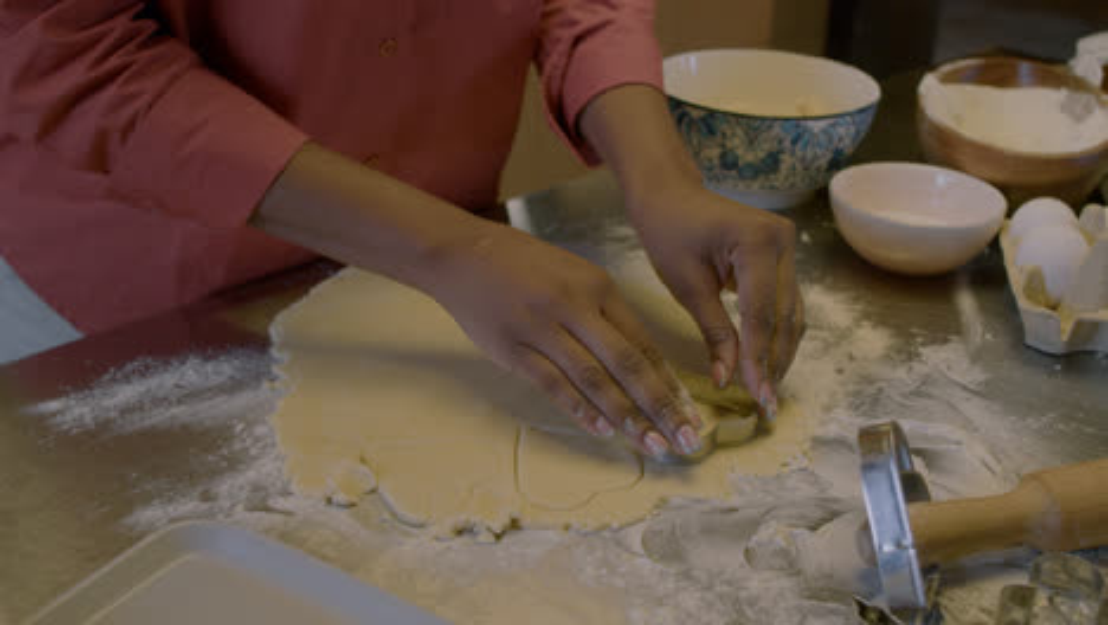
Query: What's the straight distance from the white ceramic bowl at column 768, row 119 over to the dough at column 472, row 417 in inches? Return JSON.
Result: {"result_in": 12.8}
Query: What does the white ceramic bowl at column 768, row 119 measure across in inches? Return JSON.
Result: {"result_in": 5.7}
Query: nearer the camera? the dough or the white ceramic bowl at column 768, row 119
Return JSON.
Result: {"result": "dough"}
